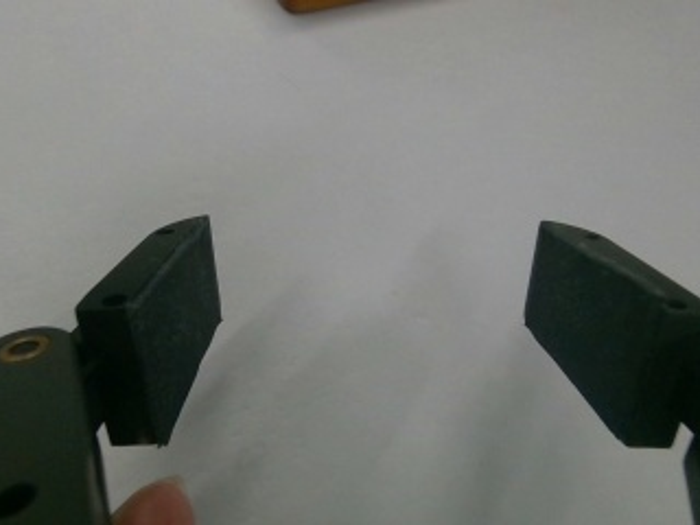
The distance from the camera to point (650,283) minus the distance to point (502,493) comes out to -0.035 m.
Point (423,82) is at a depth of 0.179 m.
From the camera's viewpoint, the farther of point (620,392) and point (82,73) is point (82,73).
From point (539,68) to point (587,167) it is 0.051 m.
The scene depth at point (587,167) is 0.165 m.
